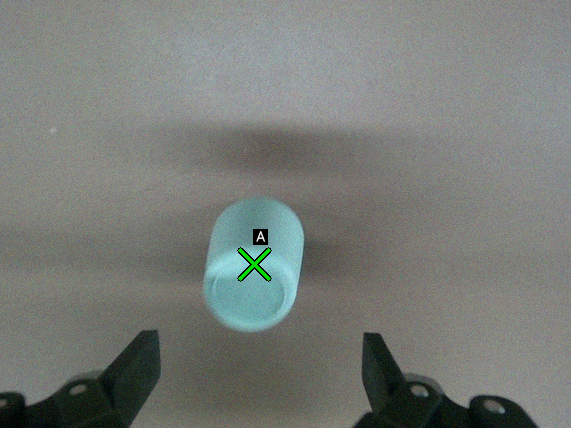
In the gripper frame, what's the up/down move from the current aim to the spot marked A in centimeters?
Up 2.7 cm.

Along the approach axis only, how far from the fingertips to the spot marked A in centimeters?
4.1 cm.

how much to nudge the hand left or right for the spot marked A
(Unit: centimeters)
Left 0.8 cm.

